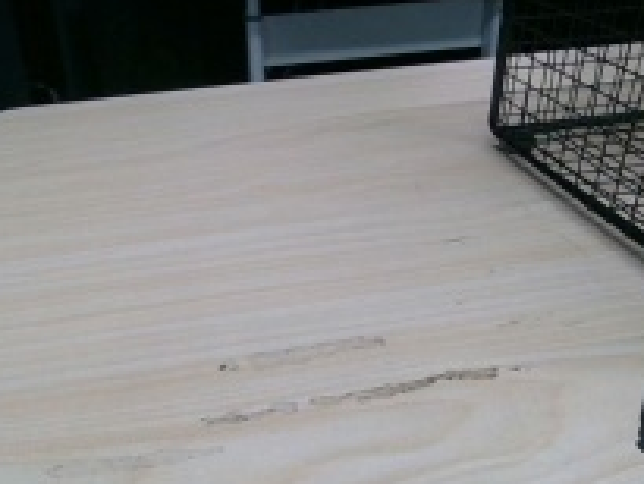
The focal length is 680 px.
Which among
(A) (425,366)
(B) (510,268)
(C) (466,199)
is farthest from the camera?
(C) (466,199)

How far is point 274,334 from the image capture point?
24.7cm

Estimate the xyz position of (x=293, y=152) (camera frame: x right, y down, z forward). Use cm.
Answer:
(-1.7, -5.2, 39.7)

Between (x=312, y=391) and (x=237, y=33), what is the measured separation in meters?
1.61

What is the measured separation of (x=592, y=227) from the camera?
1.026 feet

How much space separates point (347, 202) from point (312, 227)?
3.0cm

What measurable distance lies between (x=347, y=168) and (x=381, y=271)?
0.356 feet

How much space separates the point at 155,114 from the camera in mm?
466

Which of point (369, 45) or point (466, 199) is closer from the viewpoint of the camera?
point (466, 199)

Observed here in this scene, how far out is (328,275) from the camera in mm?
282

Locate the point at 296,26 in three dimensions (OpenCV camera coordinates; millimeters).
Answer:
(-62, -498, 1595)

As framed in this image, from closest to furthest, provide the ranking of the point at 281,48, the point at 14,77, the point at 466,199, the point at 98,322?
the point at 98,322
the point at 466,199
the point at 14,77
the point at 281,48

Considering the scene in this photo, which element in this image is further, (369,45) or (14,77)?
(369,45)

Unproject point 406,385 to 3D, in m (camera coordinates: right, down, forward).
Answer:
(0.027, 0.046, 0.223)

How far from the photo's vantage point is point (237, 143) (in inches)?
16.27

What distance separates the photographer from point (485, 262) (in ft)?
0.94

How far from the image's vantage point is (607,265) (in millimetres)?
285

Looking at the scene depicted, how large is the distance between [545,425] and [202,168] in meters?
0.24

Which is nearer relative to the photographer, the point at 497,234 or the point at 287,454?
the point at 287,454

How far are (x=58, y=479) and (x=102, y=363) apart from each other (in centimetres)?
5.3

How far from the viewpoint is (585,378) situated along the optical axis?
0.737ft

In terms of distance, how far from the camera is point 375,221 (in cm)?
32.1

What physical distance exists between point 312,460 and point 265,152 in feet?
0.78
